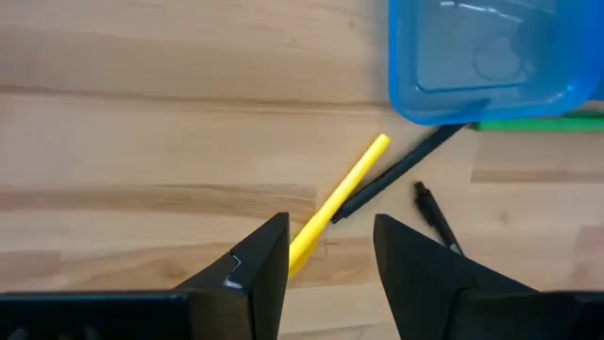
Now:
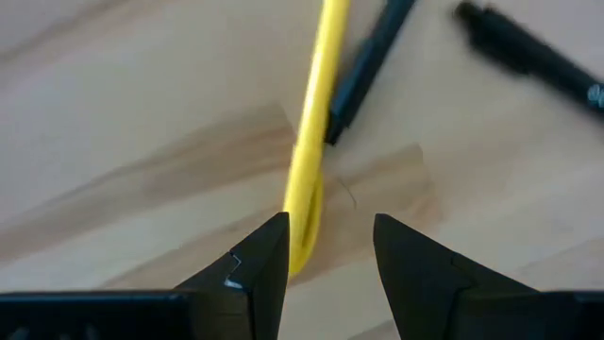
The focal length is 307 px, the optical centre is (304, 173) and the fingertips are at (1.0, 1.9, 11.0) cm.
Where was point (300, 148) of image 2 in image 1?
[317, 216]
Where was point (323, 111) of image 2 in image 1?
[340, 207]
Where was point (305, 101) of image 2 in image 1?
[333, 193]
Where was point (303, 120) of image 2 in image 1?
[327, 206]
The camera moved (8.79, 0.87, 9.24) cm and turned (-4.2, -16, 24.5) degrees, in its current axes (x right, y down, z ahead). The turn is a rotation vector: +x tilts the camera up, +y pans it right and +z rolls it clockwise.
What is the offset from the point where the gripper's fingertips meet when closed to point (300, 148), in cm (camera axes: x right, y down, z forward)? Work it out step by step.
Match in image 1: (317, 216)
Lens distortion: small
With the camera's turn undone = (317, 216) rotated by (4.2, 16, -24.5) degrees = (416, 167)
Parallax in x = 416 - 300 = 116 px
Pixels from centre = 416 - 304 = 112 px
Depth = (focal length * move right - pixels from centre * move ahead) / parallax = (307 * 8.79 - 112 * 9.24) / 116 = (2698.53 - 1034.88) / 116 = 1663.65 / 116 = 14.3 cm
Right of the camera = (x - centre x) * depth / focal length = (300 - 304) * 14.3 / 307 = -0.2 cm
Down from the camera = (y - centre y) * depth / focal length = (148 - 173) * 14.3 / 307 = -1.2 cm
From the fingertips = (right, down, depth) - fingertips = (-0.2, -1.2, 14.3) - (1.0, 1.9, 11.0) = (-1.2, -3.1, 3.3) cm
Between the fingers? no
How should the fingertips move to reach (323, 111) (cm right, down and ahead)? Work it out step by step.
Match in image 1: (340, 207)
Lens distortion: small
With the camera's turn undone = (340, 207) rotated by (4.2, 16, -24.5) degrees = (437, 148)
Parallax in x = 437 - 323 = 114 px
Pixels from centre = 437 - 304 = 133 px
Depth = (focal length * move right - pixels from centre * move ahead) / parallax = (307 * 8.79 - 133 * 9.24) / 114 = (2698.53 - 1228.92) / 114 = 1469.61 / 114 = 12.9 cm
Right of the camera = (x - centre x) * depth / focal length = (323 - 304) * 12.9 / 307 = 0.8 cm
Down from the camera = (y - centre y) * depth / focal length = (111 - 173) * 12.9 / 307 = -2.6 cm
From the fingertips = (right, down, depth) - fingertips = (0.8, -2.6, 12.9) - (1.0, 1.9, 11.0) = (-0.2, -4.5, 1.9) cm
Between the fingers? no
